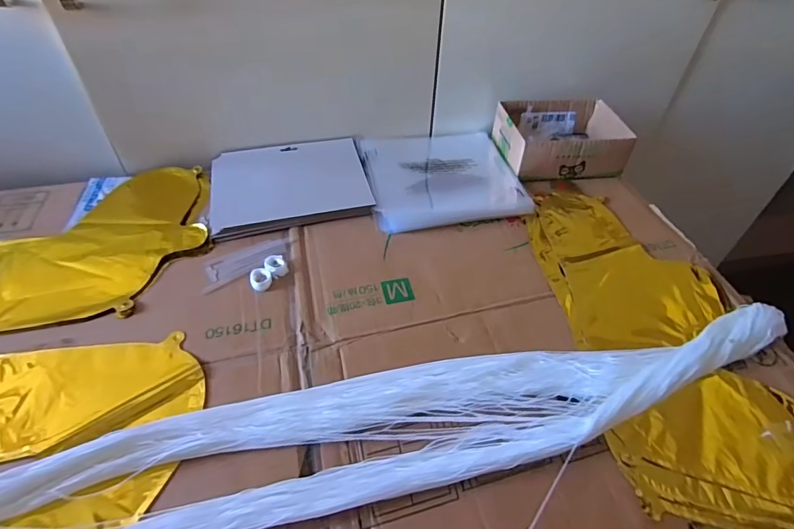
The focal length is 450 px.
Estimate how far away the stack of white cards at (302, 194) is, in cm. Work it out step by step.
Endpoints: (210, 198), (364, 170)
Actual span ≈ 21.6 cm
Span in the image = sqrt((364 - 210)^2 + (198 - 170)^2) = 157 px
Distance = focal length * actual span / span in the image = 450 * 21.6 / 157 = 61.9 cm
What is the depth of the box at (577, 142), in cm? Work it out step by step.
Endpoints: (492, 141), (637, 138)
Actual span ≈ 22.8 cm
Span in the image = sqrt((637 - 492)^2 + (141 - 138)^2) = 145 px
Distance = focal length * actual span / span in the image = 450 * 22.8 / 145 = 70.8 cm
